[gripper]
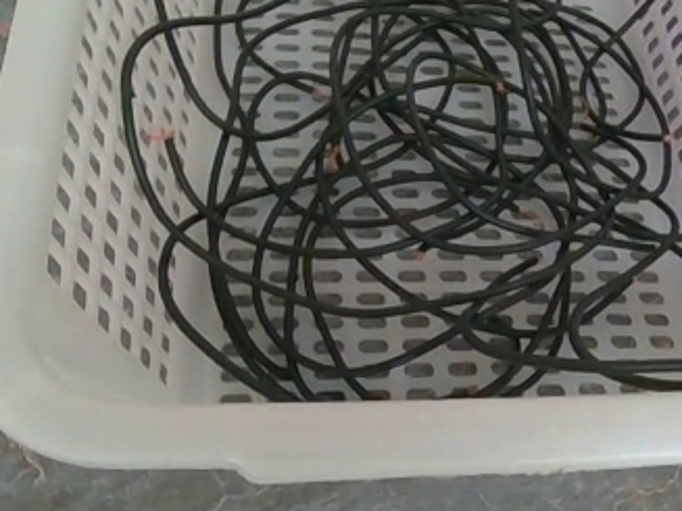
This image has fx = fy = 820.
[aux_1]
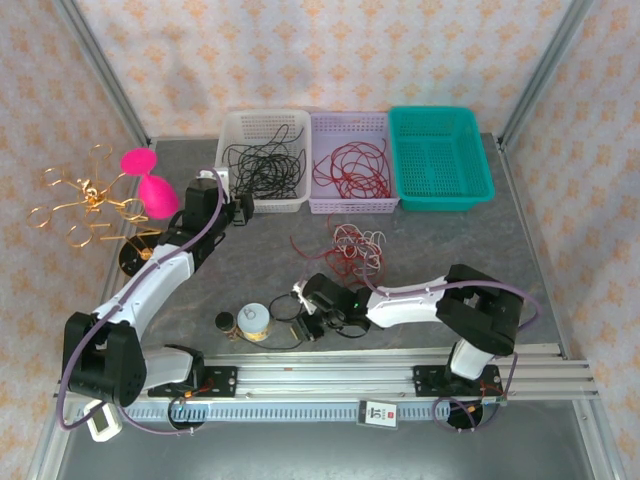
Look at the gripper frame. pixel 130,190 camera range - 0.26 m
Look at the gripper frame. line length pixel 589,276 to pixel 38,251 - 0.20 m
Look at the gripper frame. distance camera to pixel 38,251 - 0.20 m
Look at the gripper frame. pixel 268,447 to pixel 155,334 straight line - 0.10 m
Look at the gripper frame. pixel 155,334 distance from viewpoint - 0.26 m
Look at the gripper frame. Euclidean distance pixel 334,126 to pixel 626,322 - 0.14 m
